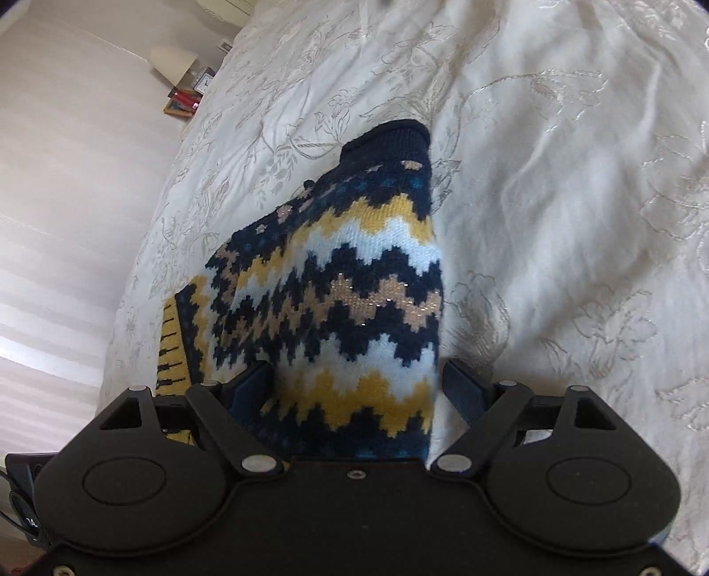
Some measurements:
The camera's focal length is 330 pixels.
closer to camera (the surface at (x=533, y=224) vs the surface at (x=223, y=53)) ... The surface at (x=533, y=224).
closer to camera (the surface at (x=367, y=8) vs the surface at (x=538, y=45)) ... The surface at (x=538, y=45).
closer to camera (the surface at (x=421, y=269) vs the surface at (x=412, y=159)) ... The surface at (x=421, y=269).
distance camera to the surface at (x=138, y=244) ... 122.3 centimeters.
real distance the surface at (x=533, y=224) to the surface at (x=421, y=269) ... 5.1 centimeters.
